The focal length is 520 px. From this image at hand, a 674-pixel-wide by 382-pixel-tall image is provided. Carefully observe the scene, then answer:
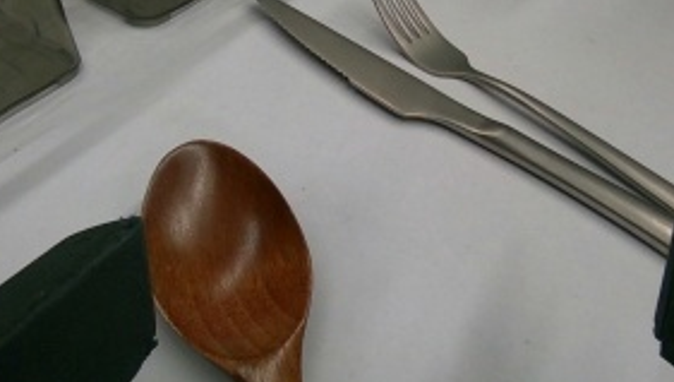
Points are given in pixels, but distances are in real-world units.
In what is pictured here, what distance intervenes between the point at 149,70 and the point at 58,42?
31mm

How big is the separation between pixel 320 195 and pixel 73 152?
82 millimetres

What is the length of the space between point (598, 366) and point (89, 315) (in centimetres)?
12.8

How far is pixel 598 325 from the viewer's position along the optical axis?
14.5cm

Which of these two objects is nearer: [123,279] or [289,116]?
[123,279]

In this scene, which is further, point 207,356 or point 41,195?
point 41,195

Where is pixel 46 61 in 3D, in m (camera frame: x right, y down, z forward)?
(-0.100, -0.045, 0.184)

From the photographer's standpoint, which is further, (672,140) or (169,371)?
(672,140)

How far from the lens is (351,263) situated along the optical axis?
0.15m

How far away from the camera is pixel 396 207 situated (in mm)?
168

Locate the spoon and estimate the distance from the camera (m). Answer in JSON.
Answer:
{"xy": [231, 263], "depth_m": 0.142}

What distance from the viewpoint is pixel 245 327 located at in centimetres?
13.0

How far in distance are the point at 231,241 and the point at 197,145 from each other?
0.099 feet

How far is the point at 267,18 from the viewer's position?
0.761ft

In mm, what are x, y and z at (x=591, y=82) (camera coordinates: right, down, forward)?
(110, -47, 221)

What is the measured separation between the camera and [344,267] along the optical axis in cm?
15.2

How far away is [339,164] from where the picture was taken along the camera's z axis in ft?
0.59

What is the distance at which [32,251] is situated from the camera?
0.15m
